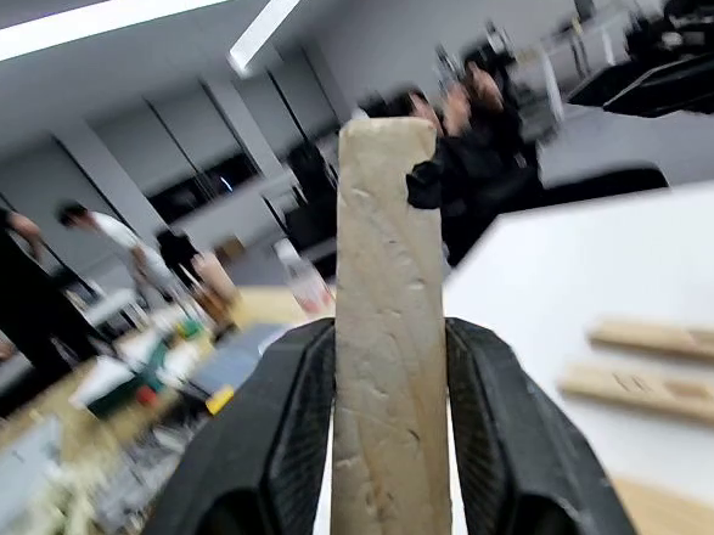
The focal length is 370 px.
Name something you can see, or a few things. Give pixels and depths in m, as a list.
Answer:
- short crossbar [389, 435]: 0.082 m

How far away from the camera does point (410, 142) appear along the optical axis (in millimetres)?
97

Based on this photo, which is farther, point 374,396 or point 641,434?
point 641,434

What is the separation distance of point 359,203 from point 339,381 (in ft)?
0.144

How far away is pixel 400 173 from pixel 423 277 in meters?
0.028

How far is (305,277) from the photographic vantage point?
0.661 m

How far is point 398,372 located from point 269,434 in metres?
0.036

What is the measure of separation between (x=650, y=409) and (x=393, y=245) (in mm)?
364

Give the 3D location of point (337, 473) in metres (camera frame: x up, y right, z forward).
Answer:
(-0.047, -0.004, 0.082)

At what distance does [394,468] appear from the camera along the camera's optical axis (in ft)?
0.264

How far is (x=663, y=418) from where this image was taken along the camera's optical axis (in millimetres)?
303

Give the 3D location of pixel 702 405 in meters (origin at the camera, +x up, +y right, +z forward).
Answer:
(-0.115, 0.289, 0.280)

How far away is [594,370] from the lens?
35.9cm

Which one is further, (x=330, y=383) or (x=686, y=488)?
(x=686, y=488)

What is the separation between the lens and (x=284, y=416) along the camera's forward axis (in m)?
0.060

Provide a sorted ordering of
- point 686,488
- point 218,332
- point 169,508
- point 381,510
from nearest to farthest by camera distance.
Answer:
point 169,508 → point 381,510 → point 686,488 → point 218,332

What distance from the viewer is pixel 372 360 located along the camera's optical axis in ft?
0.281

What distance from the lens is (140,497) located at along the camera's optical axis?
577mm
